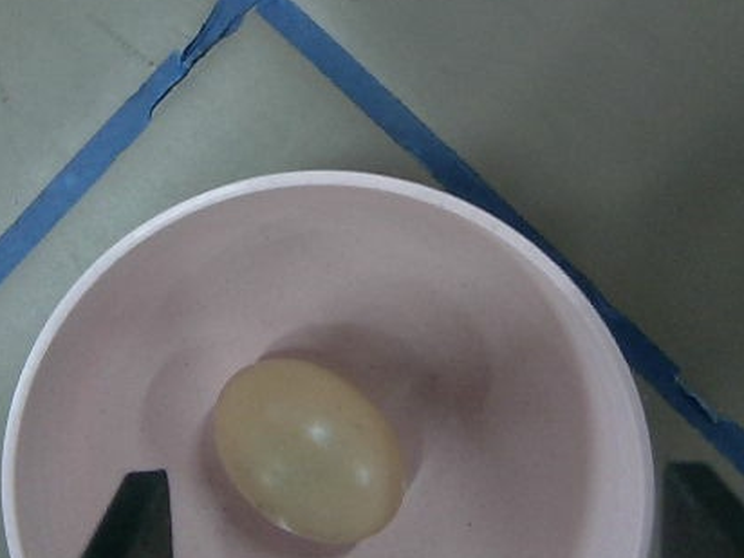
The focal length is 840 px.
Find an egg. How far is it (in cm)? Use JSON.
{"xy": [307, 450], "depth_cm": 21.4}
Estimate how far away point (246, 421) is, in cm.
22.0
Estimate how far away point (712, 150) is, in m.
0.24
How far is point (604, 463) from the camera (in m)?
0.20
